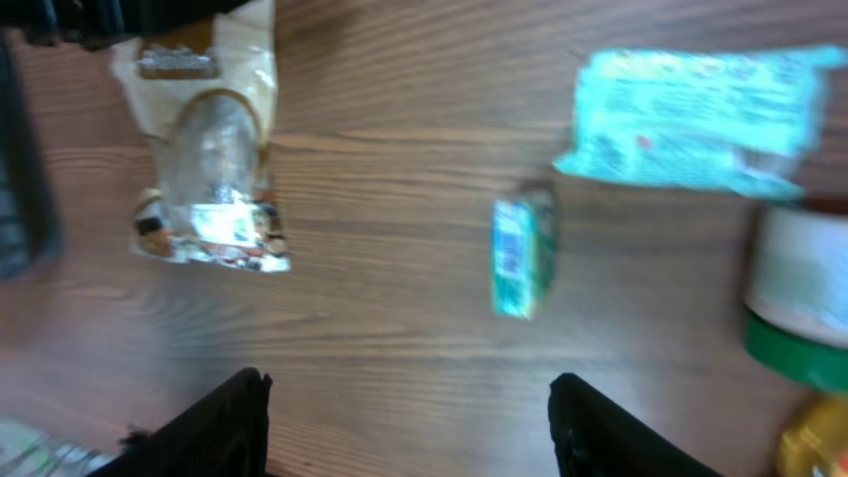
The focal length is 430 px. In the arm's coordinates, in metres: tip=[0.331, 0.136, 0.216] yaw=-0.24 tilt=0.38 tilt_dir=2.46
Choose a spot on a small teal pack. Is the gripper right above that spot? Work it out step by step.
Small teal pack: pixel (698, 121)
Where the gripper would land: (522, 222)
Offset right in the picture ≈ 0.088 m
Offset up in the picture ≈ 0.059 m
Picture right, in the arm's axes = (cos(yaw), sin(yaw)) = (cos(-0.24), sin(-0.24)) = (0.971, -0.238)
Picture up, in the arm's axes = (-sin(yaw), cos(yaw)) = (0.238, 0.971)
Move = offset right * picture right + offset up * picture up = 0.088 * (0.971, -0.238) + 0.059 * (0.238, 0.971) = (0.099, 0.036) m
Goal = tip + move = (0.331, 0.136) + (0.099, 0.036) = (0.430, 0.172) m
Length of the move = sqrt(0.099^2 + 0.036^2) = 0.105 m
Lined up (within 0.02 m)? 0.105 >= 0.02, so no
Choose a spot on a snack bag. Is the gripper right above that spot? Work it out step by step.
Snack bag: pixel (195, 73)
Where the gripper would land: (522, 222)
Offset right in the picture ≈ -0.271 m
Offset up in the picture ≈ 0.095 m
Picture right, in the arm's axes = (cos(yaw), sin(yaw)) = (cos(-0.24), sin(-0.24)) = (0.971, -0.238)
Picture up, in the arm's axes = (-sin(yaw), cos(yaw)) = (0.238, 0.971)
Move = offset right * picture right + offset up * picture up = -0.271 * (0.971, -0.238) + 0.095 * (0.238, 0.971) = (-0.241, 0.157) m
Goal = tip + move = (0.331, 0.136) + (-0.241, 0.157) = (0.090, 0.293) m
Length of the move = sqrt((-0.241)^2 + 0.157^2) = 0.288 m
Lined up (within 0.02 m)? 0.288 >= 0.02, so no
